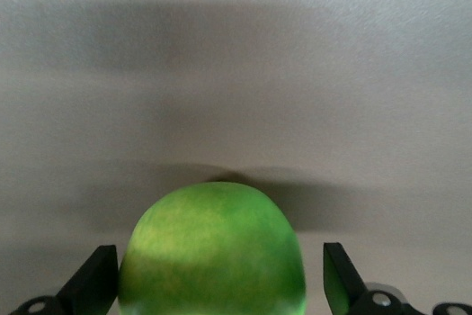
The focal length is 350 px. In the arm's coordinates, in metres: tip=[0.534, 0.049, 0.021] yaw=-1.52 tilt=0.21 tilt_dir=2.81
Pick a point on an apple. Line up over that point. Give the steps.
Apple: pixel (212, 271)
Where the gripper would land: (221, 250)
Error right in the picture: about 0.002 m
Error up in the picture: about 0.021 m (measured in the arm's xy plane; from this camera angle, the point appears below the landing spot)
Picture right, in the arm's axes = (cos(yaw), sin(yaw)) = (cos(-1.52), sin(-1.52)) = (0.051, -0.999)
Picture up, in the arm's axes = (-sin(yaw), cos(yaw)) = (0.999, 0.051)
Move = error right * picture right + error up * picture up = 0.002 * (0.051, -0.999) + 0.021 * (0.999, 0.051) = (0.021, -0.001) m
New position = tip + move = (0.534, 0.049) + (0.021, -0.001) = (0.555, 0.048) m
Distance to move = sqrt(0.021^2 + (-0.001)^2) = 0.021 m
Lined up already (within 0.02 m)? 0.021 >= 0.02, so no
